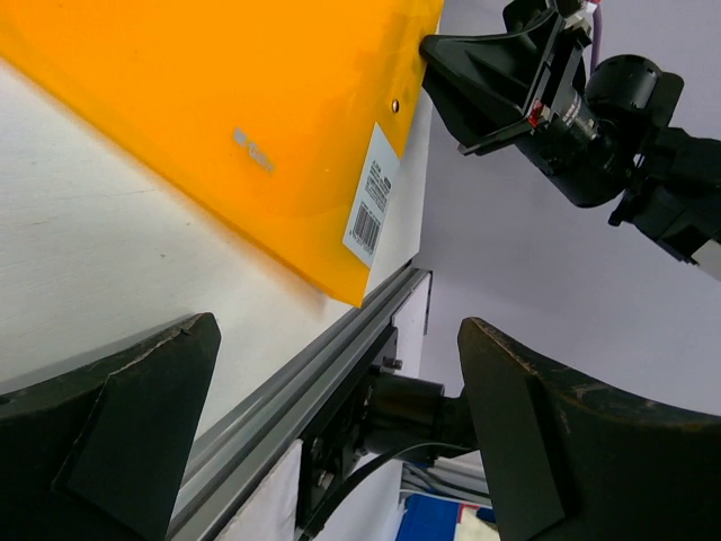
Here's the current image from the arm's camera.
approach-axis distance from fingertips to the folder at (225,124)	4.9 centimetres.
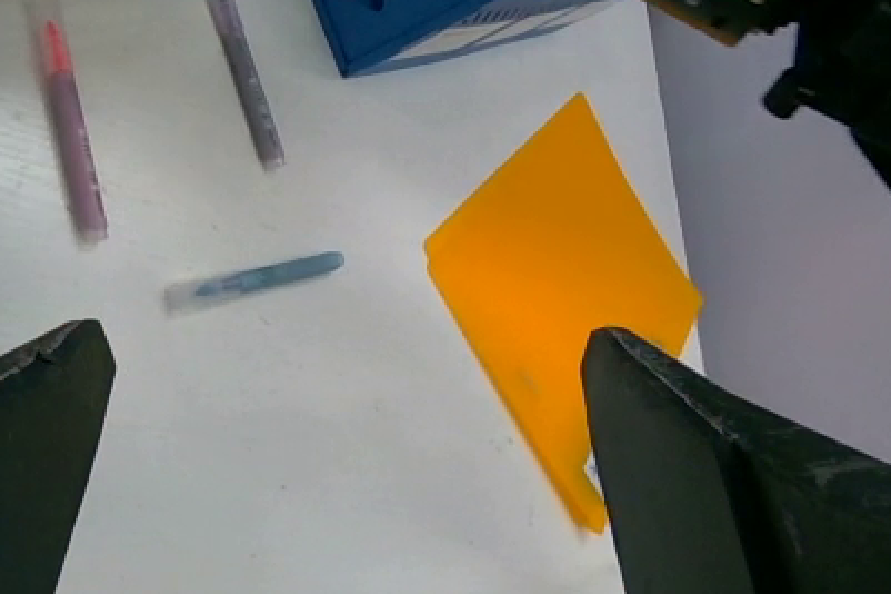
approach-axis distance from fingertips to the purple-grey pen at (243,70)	30.7 centimetres.
